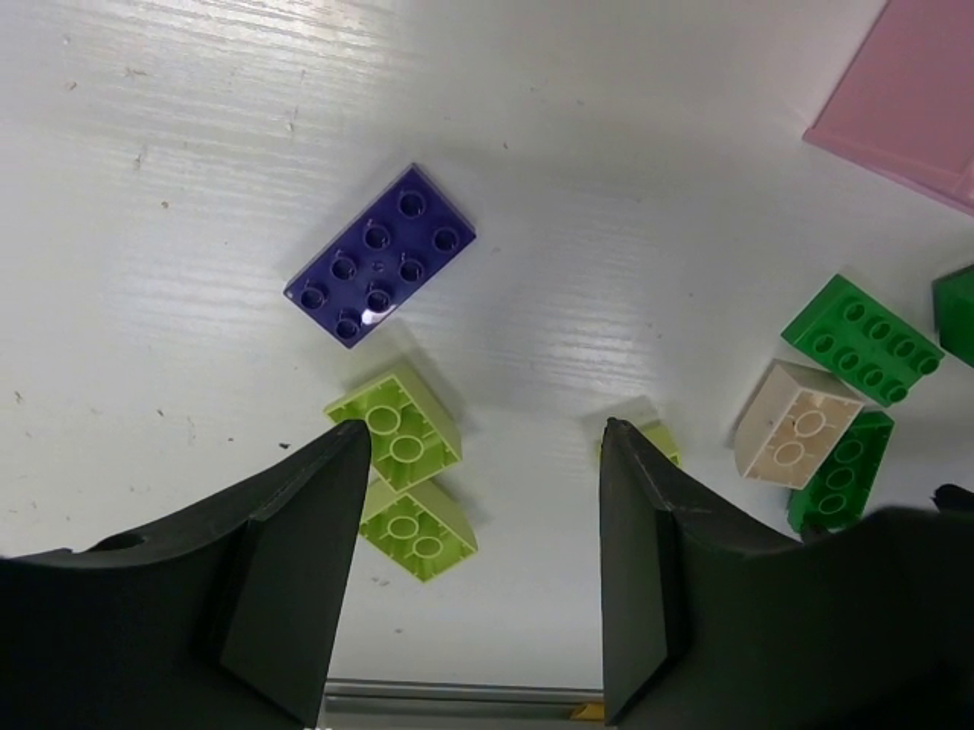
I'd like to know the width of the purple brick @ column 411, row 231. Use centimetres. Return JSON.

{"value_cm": 3.1}

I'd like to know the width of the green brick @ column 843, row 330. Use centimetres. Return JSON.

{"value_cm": 3.1}

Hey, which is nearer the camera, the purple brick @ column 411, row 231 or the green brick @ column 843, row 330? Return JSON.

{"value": "purple brick"}

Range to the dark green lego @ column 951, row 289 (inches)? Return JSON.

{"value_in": 9.0}

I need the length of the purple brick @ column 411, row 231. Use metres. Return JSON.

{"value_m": 0.063}

